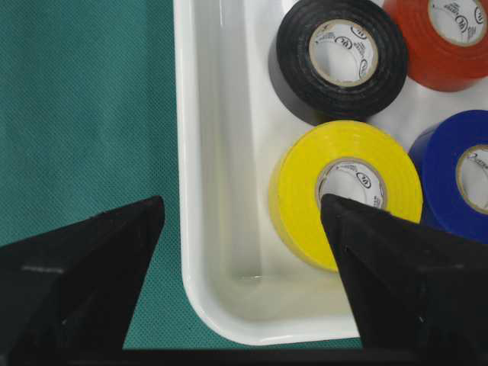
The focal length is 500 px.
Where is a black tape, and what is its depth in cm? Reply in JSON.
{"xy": [358, 102], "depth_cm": 24.8}
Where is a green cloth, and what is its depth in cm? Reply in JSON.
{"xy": [88, 144], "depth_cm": 24.0}
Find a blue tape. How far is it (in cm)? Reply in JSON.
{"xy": [436, 152], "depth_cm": 25.1}
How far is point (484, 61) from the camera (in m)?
0.269
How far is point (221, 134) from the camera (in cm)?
25.1
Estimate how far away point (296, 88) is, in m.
0.244
